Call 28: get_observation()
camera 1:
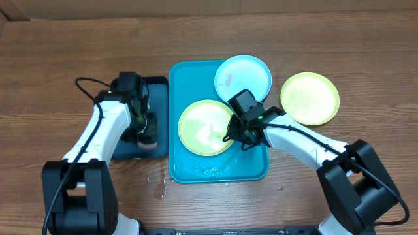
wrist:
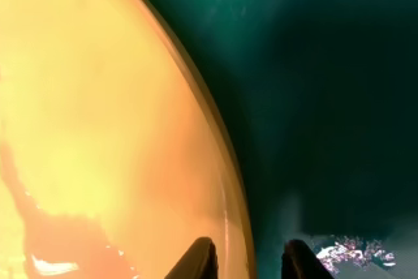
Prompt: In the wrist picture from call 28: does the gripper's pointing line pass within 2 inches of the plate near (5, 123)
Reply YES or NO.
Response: NO

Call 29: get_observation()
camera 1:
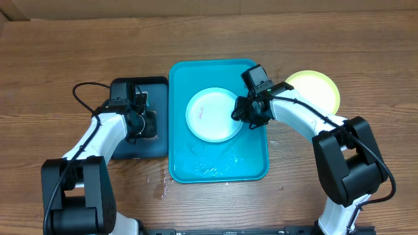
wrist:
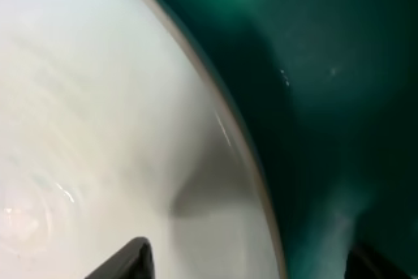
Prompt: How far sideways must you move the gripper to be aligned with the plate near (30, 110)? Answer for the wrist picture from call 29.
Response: left 2.3 inches

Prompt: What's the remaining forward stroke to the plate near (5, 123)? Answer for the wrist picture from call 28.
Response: approx. 1.3 inches

